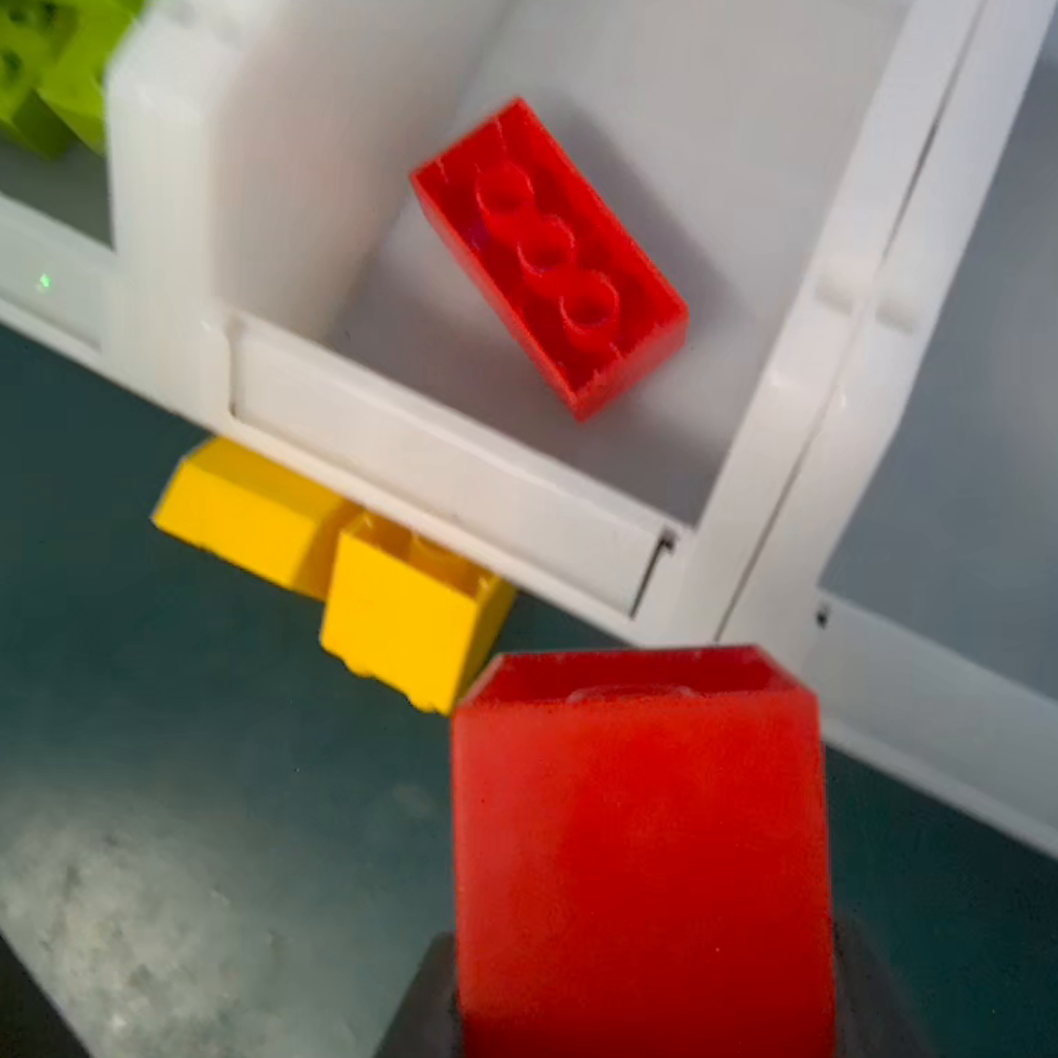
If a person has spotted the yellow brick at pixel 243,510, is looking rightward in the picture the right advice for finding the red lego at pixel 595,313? Yes.
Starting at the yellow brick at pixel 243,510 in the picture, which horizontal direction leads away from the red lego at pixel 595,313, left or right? Left.
